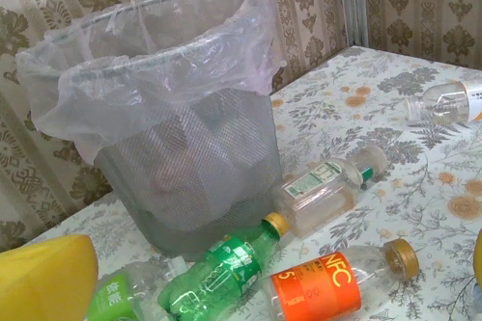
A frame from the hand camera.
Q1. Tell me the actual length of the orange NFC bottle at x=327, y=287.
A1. 15.5 cm.

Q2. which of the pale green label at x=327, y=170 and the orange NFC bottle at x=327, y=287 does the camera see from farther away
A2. The pale green label.

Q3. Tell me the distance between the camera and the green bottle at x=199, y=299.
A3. 37.8 cm.

